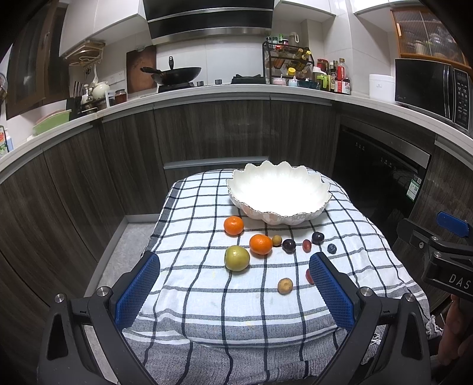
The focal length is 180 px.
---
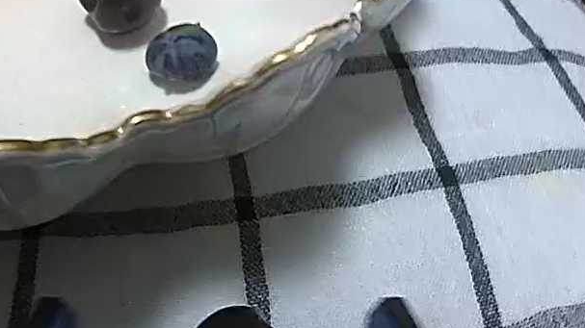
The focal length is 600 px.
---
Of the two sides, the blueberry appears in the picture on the left.
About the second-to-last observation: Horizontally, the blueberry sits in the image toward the right.
